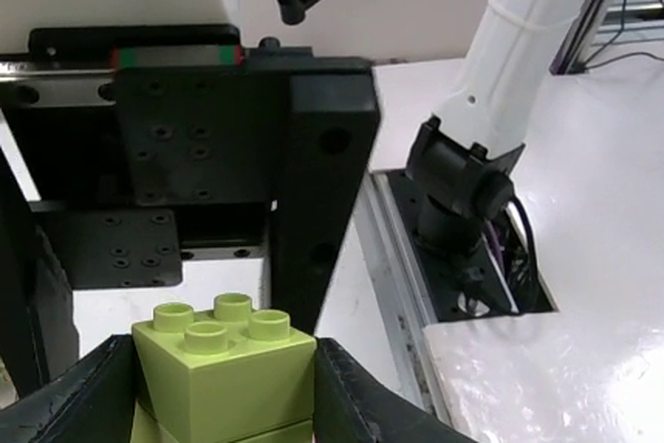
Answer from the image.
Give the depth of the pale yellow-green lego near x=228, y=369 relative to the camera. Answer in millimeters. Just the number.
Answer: 123
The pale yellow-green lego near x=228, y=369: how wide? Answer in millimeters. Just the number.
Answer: 40
